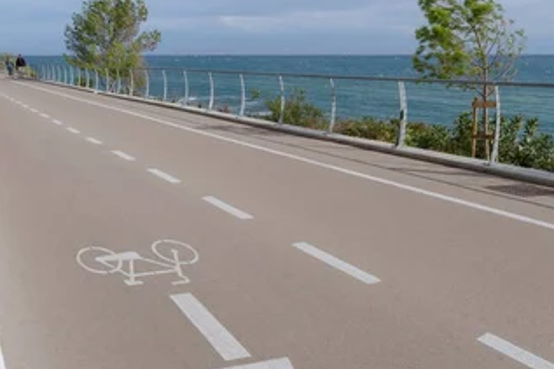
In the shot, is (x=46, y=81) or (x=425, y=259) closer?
(x=425, y=259)

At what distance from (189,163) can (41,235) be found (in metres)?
5.23

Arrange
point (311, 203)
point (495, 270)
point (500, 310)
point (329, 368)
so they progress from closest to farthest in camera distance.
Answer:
point (329, 368), point (500, 310), point (495, 270), point (311, 203)

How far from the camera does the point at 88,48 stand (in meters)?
49.3

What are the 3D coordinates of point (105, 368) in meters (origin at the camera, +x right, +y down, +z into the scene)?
(-1.04, 1.11, 4.29)

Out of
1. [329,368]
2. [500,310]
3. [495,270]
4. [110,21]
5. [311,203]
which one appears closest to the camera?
[329,368]

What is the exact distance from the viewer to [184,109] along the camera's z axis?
2653 cm

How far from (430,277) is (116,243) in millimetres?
3087

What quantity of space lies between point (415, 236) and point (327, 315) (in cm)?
249

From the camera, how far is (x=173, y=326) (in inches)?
195

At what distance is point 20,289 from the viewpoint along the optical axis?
5.73 meters

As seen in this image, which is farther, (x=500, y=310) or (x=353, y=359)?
(x=500, y=310)

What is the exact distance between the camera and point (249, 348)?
452 centimetres

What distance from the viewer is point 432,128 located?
19.3 m

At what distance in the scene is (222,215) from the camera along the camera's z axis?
8274 millimetres

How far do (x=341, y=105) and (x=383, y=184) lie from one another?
50218 mm

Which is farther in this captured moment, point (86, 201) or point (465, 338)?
point (86, 201)

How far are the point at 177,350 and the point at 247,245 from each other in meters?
2.49

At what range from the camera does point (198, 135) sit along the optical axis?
1732 cm

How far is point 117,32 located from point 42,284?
1763 inches

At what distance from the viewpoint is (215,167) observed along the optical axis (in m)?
12.1

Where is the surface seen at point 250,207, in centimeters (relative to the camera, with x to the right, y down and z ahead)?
(-32, 28, 876)

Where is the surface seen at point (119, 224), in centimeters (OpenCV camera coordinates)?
(-174, 44, 783)
